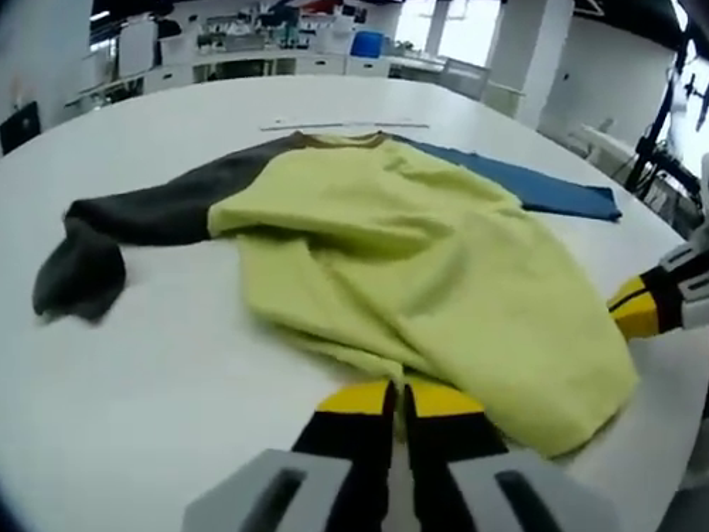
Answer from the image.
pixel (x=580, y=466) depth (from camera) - 9.6 centimeters
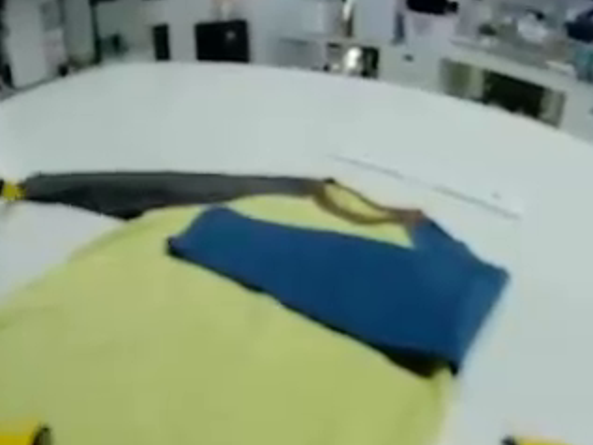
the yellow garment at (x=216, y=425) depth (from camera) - 20.8 centimeters
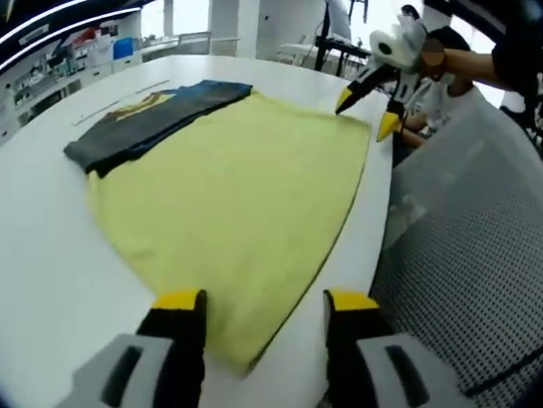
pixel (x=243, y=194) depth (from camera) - 19.0 centimeters
